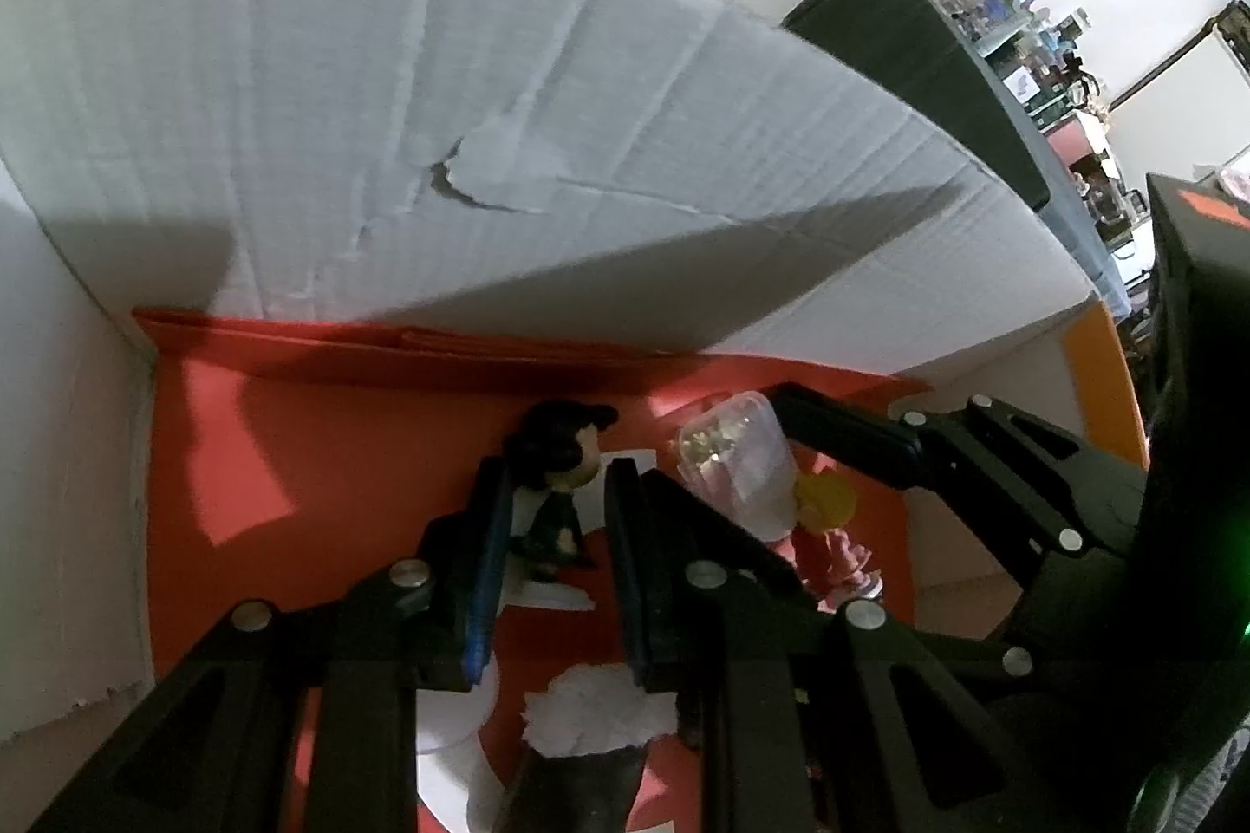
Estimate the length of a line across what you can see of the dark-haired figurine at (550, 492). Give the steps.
Actual size ≈ 4.2 cm
Edge pixels: (537, 579), (565, 401)
Size in pixels = √((565 − 537)² + (579 − 401)²) = 180 px
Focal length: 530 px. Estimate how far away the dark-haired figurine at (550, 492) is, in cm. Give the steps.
Depth = focal length × actual size ÷ size in pixels = 530 × 4.2 ÷ 180 = 12.4 cm
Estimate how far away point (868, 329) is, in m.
0.129
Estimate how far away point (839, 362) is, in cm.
14.9
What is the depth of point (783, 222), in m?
0.086
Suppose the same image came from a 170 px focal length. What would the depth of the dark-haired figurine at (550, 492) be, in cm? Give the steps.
Depth = focal length × actual size ÷ size in pixels = 170 × 4.2 ÷ 180 = 4.0 cm
